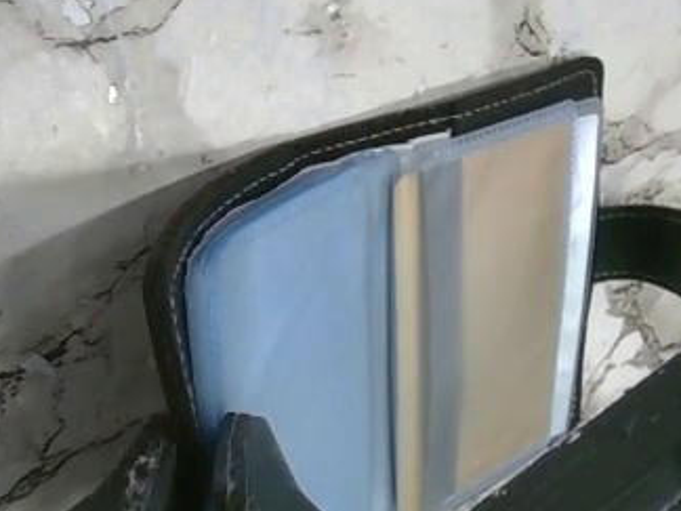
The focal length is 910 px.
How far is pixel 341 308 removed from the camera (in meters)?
0.168

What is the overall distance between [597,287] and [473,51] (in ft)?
0.308

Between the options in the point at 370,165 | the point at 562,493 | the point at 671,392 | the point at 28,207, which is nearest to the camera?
the point at 28,207

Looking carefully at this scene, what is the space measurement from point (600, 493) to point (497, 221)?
0.465 ft

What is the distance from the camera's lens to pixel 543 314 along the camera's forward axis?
0.226 meters

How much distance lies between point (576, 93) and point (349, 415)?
3.66 inches

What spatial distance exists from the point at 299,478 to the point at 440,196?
6.2cm

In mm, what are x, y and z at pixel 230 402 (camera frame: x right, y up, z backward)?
(-18, -24, -146)

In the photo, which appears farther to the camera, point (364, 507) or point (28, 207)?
point (364, 507)

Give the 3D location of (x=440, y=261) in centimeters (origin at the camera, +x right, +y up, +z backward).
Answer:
(2.0, -0.2, -18.9)

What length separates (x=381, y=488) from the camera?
0.191m

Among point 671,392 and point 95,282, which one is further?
point 671,392

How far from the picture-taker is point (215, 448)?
5.36 inches

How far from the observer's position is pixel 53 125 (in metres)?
0.137

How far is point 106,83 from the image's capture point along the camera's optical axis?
14.1 centimetres

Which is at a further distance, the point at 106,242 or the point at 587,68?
the point at 587,68

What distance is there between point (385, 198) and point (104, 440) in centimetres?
6.8

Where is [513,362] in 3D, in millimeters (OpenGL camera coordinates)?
(41, -26, -221)

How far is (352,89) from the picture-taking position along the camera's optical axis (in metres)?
0.178

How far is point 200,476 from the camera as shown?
5.18 inches

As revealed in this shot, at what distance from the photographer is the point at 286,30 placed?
0.164 meters

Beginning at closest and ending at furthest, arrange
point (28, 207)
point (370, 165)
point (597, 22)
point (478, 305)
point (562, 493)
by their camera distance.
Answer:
point (28, 207) < point (370, 165) < point (478, 305) < point (597, 22) < point (562, 493)
